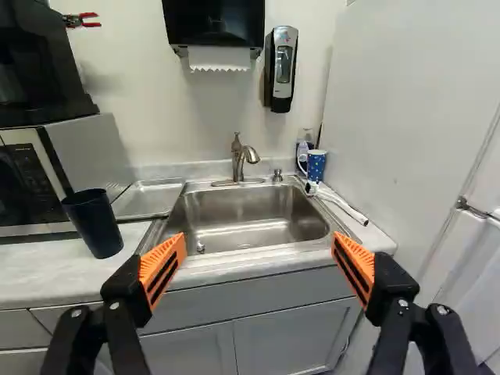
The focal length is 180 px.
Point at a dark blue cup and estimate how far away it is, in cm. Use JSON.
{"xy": [92, 226], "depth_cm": 40.6}
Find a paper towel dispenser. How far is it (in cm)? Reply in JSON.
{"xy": [214, 19], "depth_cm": 48.8}
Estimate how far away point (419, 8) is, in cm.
36.8
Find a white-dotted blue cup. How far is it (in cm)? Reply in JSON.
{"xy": [316, 166], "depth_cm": 79.0}
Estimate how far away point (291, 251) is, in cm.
47.2
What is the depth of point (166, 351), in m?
0.50
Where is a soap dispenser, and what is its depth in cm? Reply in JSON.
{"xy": [281, 69], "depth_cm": 67.1}
